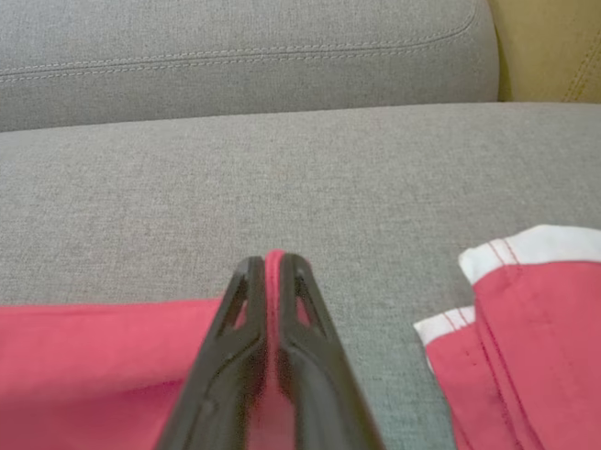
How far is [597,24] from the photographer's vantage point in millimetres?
329

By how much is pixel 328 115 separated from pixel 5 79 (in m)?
0.283

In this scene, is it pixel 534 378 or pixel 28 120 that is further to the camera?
pixel 28 120

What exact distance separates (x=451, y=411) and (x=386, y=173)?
0.120 m

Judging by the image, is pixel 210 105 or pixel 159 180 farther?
pixel 210 105

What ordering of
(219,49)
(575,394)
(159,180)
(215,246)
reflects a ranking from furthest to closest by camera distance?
(219,49)
(159,180)
(215,246)
(575,394)

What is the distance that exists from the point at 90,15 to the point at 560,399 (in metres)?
0.416

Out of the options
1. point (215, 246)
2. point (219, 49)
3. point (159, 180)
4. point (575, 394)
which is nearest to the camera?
point (575, 394)

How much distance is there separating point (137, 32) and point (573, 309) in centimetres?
36.1

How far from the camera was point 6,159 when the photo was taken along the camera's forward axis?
252mm

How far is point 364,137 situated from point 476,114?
74 millimetres

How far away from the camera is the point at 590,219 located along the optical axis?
21.4 centimetres

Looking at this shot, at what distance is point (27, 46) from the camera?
36.5 cm

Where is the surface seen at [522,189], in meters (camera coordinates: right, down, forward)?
(0.107, -0.017, 0.226)

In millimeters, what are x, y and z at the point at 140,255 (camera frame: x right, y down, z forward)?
(-71, 13, 196)

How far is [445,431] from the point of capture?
0.153 meters

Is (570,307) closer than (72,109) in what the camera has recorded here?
Yes

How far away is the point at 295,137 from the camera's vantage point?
0.850 ft

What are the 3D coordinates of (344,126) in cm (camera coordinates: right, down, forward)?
(2.5, -5.7, 26.9)

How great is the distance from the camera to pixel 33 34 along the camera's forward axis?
36.7 centimetres

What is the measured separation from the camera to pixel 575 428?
0.123 meters

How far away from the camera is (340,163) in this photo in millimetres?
239

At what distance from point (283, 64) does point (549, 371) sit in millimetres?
295
